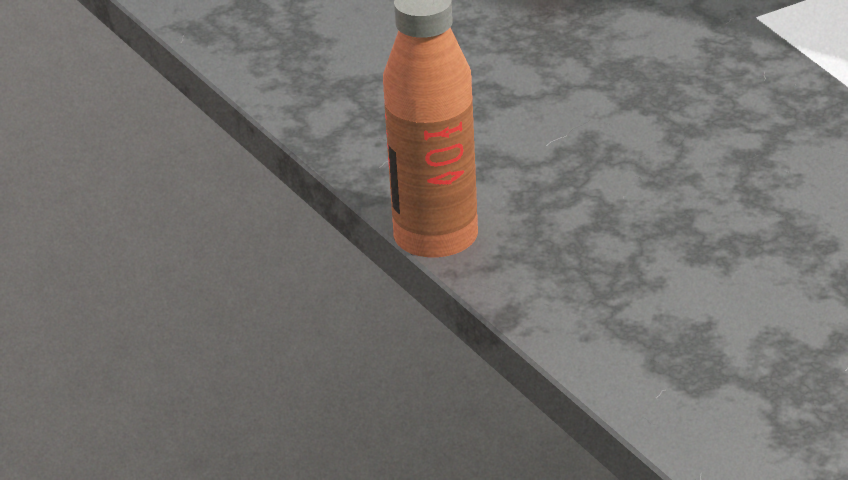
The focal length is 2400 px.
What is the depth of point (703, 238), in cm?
132.4
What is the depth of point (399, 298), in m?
2.411
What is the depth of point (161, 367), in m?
2.340
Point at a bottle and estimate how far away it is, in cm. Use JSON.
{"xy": [430, 133], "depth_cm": 127.3}
